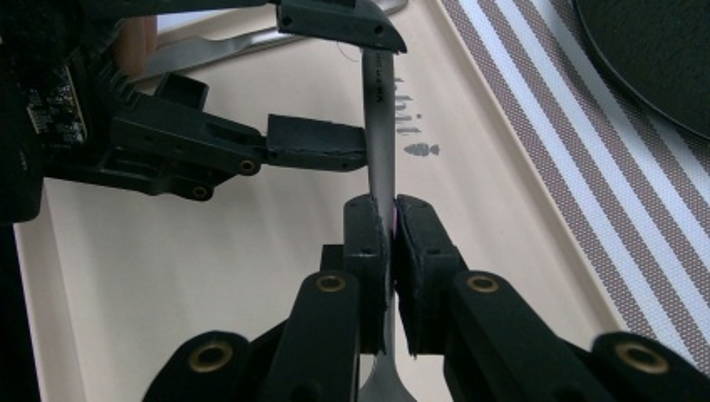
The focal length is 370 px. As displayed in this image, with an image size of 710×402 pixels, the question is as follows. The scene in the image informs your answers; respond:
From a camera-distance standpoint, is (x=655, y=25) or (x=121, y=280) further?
(x=655, y=25)

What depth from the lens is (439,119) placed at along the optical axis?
0.709 feet

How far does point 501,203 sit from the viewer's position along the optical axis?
0.666 feet

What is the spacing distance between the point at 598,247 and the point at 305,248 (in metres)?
0.161

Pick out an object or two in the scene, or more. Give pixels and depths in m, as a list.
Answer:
- beige tray (210, 252): 0.197 m
- metal spoon (379, 126): 0.120 m

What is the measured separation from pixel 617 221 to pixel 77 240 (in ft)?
0.977

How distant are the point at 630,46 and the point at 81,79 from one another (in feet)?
0.902

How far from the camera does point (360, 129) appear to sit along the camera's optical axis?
152 mm

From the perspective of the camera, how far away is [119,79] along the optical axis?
0.419 ft

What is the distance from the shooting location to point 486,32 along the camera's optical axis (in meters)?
0.233

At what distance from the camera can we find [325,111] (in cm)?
21.8

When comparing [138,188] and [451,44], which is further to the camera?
[451,44]

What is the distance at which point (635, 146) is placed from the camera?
21.3 cm

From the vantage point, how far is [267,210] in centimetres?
20.3

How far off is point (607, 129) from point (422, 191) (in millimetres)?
119

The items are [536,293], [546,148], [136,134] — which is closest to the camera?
[136,134]

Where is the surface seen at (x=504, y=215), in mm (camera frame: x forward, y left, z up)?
(201, -83, -8)

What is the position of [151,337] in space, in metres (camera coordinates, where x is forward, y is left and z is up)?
(0.185, 0.104, -0.070)
